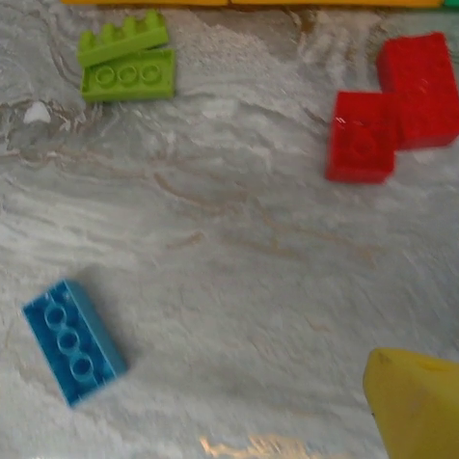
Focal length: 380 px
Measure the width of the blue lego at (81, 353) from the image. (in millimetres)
approximately 35 mm

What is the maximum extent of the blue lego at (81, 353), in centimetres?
approximately 6.1 cm

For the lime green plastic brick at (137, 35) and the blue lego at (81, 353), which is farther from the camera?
the lime green plastic brick

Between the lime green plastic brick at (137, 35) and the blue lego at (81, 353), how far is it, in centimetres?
approximately 20.4 cm

